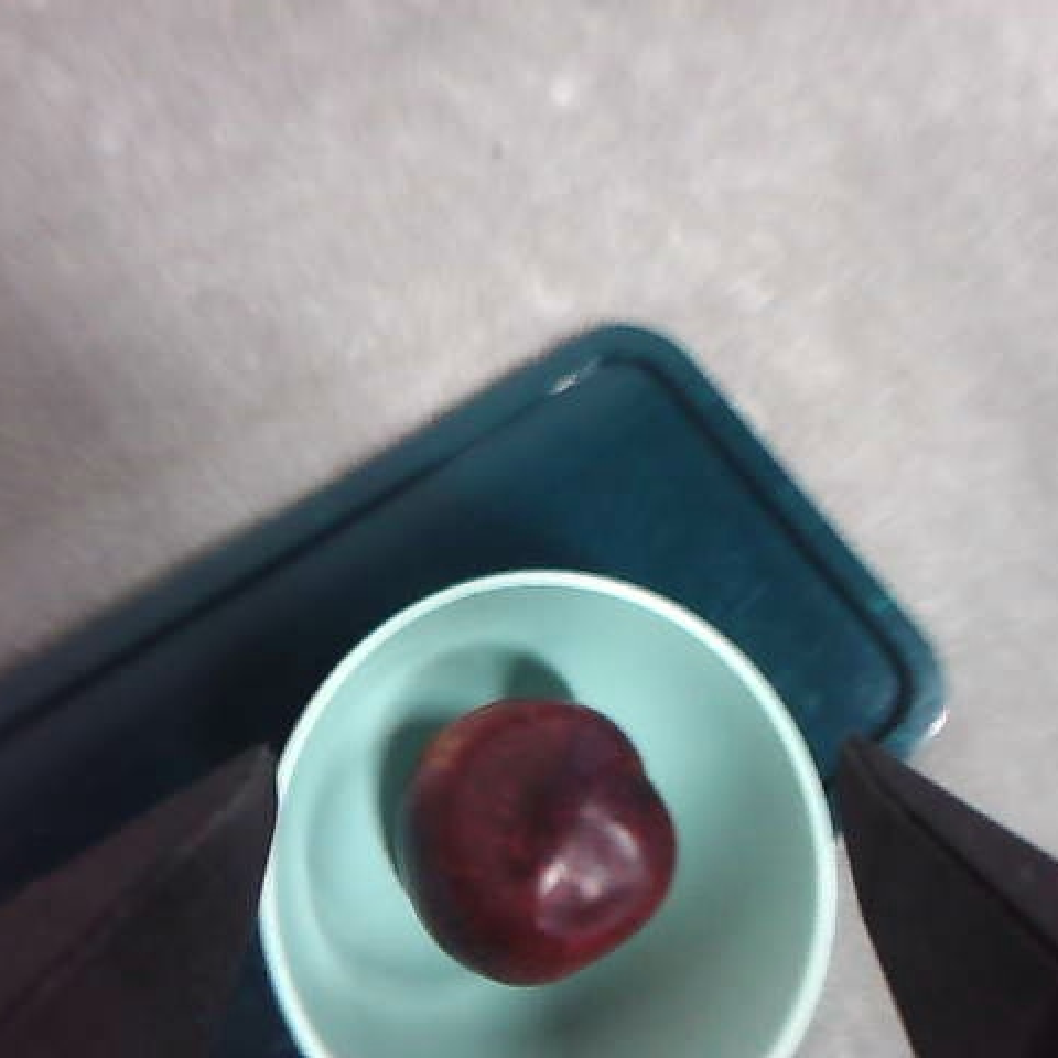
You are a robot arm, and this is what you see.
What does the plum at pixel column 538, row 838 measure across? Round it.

6 cm

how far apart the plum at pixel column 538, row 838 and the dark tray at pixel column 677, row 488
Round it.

13 cm

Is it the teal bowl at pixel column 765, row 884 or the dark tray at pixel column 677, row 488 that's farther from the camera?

the dark tray

